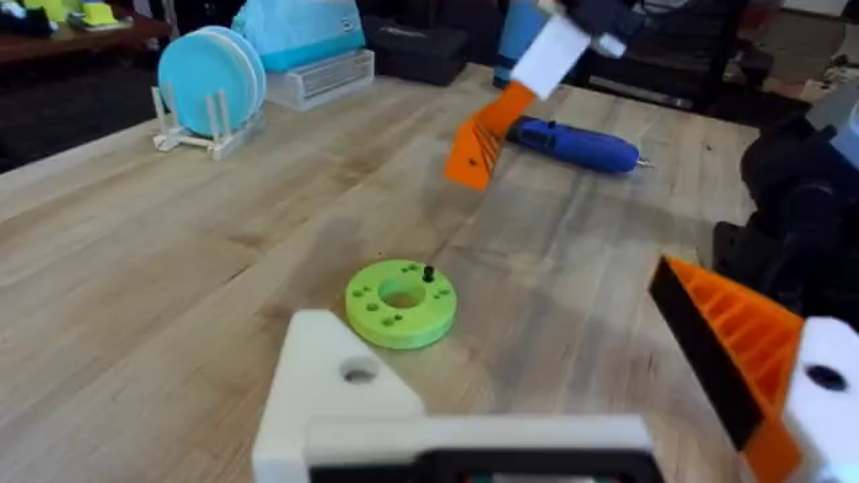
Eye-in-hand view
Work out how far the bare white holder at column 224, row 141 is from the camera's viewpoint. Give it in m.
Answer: 0.586 m or so.
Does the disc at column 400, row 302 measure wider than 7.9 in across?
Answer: no
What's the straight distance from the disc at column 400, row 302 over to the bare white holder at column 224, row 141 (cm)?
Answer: Close to 33.2 cm.
